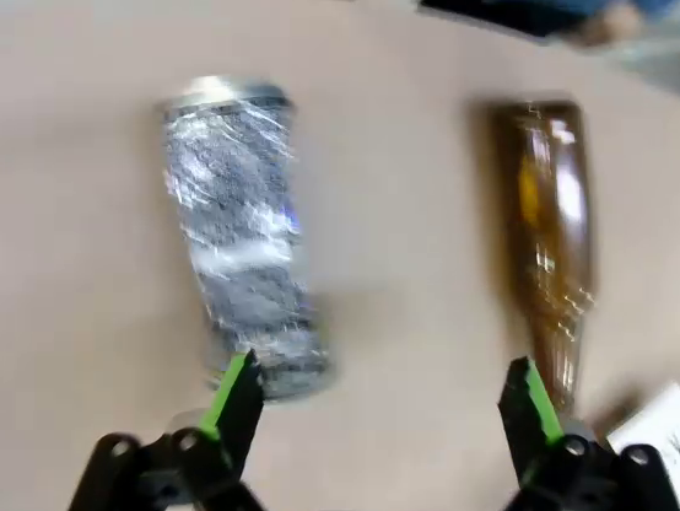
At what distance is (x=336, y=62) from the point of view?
0.20m

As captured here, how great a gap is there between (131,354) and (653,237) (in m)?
0.37

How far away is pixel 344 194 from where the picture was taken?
0.660 ft

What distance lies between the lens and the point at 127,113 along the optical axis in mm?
168

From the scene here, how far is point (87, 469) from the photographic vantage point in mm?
80

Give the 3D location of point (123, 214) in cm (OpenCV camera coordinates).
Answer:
(-9.0, -1.8, 17.0)

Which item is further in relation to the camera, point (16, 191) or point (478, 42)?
point (478, 42)

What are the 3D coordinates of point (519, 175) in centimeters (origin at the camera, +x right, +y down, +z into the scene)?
(9.6, -4.4, 22.2)

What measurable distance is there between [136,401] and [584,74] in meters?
0.33

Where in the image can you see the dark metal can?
[242,265]

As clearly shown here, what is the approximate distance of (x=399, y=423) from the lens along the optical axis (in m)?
0.21

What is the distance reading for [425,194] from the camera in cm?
21.7

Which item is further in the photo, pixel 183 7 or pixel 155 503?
pixel 183 7

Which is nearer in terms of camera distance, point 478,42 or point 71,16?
point 71,16

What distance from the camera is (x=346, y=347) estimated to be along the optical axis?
0.20 meters

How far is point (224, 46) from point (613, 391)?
345 millimetres

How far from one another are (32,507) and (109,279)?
0.12 m

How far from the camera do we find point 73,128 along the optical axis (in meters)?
0.16
